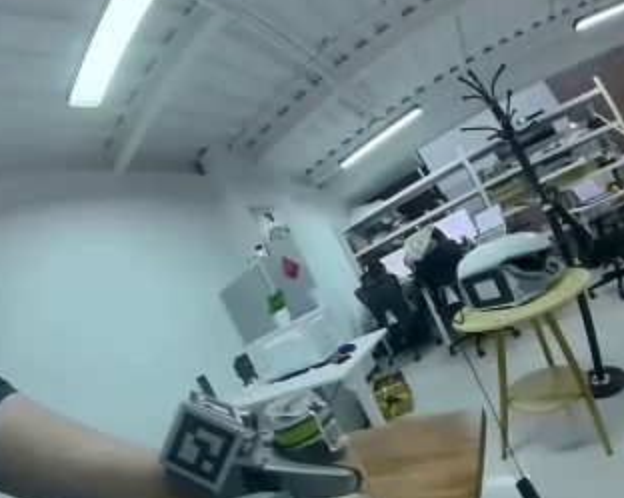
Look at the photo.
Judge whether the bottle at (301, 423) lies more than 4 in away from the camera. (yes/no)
yes
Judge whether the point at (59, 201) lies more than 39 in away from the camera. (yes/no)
yes
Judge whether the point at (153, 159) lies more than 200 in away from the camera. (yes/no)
no
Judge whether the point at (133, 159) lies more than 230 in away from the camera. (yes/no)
no
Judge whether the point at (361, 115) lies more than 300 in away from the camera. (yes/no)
no
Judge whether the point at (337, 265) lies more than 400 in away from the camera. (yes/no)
no
